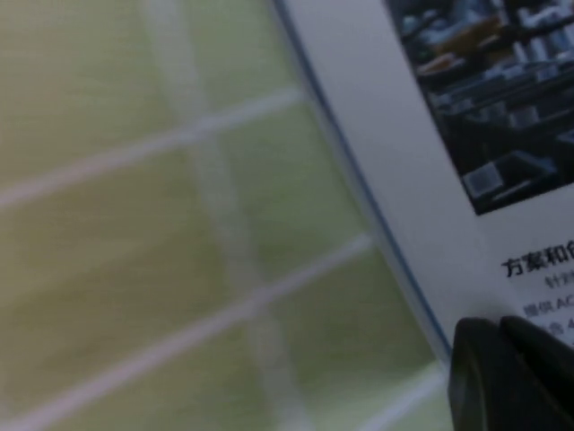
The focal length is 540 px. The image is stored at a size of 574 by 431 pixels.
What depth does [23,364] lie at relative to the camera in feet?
0.37

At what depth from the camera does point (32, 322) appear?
113 mm

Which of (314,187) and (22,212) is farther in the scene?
(314,187)

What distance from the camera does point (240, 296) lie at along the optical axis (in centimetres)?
13.2

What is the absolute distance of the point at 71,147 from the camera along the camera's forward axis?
123mm

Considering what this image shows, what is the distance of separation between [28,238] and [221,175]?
45 millimetres

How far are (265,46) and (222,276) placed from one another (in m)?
0.06

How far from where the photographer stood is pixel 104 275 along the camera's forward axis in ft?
0.40

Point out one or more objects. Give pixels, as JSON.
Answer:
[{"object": "bold heading", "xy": [537, 266]}]

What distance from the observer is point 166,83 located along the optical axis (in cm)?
13.4

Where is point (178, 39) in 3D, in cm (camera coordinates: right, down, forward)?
(-2.7, -4.6, 13.8)

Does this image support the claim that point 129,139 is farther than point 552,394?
Yes

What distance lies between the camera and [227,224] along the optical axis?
133mm

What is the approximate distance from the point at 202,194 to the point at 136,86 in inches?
1.19

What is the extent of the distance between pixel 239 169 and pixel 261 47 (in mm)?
35

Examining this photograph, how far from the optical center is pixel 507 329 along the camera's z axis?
0.343ft

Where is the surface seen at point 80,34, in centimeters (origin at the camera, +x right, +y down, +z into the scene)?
(-4.7, -4.4, 12.7)
